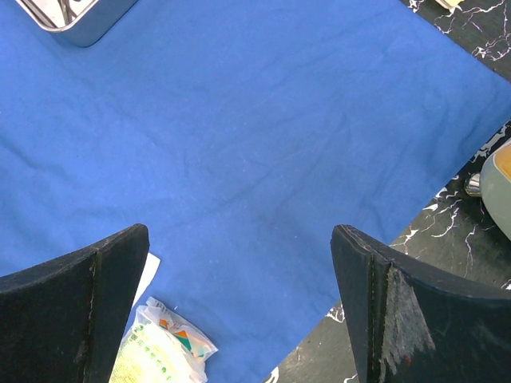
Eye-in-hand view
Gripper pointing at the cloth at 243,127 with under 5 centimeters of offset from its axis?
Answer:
no
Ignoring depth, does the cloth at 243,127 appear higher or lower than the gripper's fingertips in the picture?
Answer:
higher
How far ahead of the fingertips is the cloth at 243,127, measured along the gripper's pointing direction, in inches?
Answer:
7.7 inches
